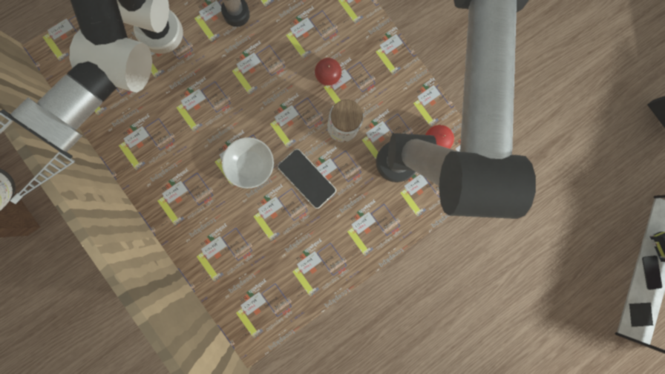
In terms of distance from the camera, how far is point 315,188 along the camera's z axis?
1.033 meters

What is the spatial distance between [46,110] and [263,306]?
0.646 m

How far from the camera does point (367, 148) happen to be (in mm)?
1058

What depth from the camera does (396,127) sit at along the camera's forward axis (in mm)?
1067

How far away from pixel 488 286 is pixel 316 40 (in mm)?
1378

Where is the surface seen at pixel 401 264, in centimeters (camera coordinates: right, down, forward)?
(32.2, 36.0, 178.9)

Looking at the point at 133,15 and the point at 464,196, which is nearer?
the point at 464,196

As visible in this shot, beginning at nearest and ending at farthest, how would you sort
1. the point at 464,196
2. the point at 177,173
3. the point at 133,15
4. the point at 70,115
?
the point at 464,196, the point at 70,115, the point at 133,15, the point at 177,173

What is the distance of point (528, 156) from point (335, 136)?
127.1 cm

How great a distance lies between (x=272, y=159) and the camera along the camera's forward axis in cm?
100.2

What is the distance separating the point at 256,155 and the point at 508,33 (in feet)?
2.251

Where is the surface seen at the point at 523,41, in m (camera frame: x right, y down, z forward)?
(0.948, -0.720, 1.910)

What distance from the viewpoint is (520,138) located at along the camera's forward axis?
6.136 feet

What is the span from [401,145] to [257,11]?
577 mm

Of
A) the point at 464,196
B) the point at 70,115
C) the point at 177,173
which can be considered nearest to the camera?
the point at 464,196

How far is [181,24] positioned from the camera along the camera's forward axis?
105.0 cm

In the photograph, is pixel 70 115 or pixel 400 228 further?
pixel 400 228

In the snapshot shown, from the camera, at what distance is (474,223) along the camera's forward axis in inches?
71.81

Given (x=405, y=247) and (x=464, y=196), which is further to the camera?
(x=405, y=247)

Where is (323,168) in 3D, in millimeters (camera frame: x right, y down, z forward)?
(-25, -51, 1046)

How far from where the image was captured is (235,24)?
3.438 ft

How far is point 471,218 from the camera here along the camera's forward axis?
1.825 metres

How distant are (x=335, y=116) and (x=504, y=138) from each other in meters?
0.497
